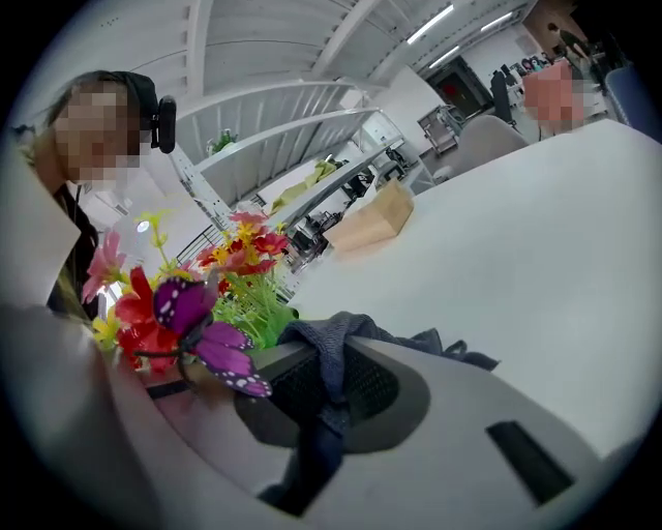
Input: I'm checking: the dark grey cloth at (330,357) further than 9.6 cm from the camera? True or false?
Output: False.
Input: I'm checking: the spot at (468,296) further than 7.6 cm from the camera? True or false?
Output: True.
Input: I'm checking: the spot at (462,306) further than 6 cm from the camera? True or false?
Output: True.
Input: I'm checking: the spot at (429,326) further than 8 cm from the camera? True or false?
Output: True.
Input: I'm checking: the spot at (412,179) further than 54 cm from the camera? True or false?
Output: True.
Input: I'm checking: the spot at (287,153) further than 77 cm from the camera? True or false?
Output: True.
